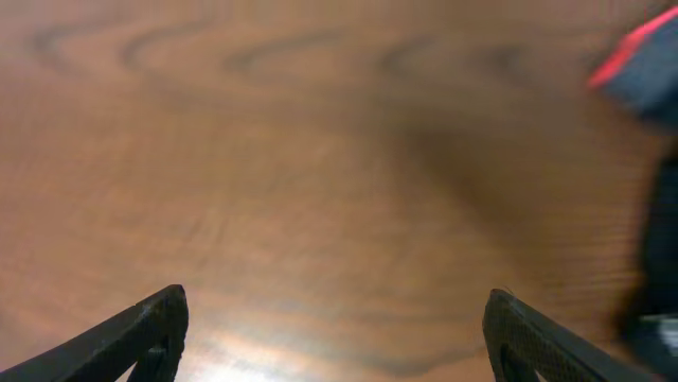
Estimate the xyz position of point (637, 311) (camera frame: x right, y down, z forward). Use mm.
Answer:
(214, 86, 241)

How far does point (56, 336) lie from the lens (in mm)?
264

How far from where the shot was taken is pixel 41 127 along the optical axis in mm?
304

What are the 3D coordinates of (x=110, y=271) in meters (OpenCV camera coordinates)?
(-0.180, 0.065, 0.273)

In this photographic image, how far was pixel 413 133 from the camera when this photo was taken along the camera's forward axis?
0.283m

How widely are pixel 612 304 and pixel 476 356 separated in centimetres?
10.7

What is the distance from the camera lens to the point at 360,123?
0.287m

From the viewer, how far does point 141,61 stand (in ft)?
1.027

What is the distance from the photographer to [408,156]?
0.916 feet

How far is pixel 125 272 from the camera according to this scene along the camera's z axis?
272mm

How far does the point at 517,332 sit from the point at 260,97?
0.884ft

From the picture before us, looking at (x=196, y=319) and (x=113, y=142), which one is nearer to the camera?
(x=196, y=319)

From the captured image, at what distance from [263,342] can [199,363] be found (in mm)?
50

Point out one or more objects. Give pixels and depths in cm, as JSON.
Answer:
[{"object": "waistband", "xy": [641, 64], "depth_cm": 24.9}]

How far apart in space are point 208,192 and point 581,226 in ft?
0.965

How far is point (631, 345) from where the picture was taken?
0.237m

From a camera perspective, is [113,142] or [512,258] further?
[113,142]

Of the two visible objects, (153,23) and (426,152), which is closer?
(426,152)
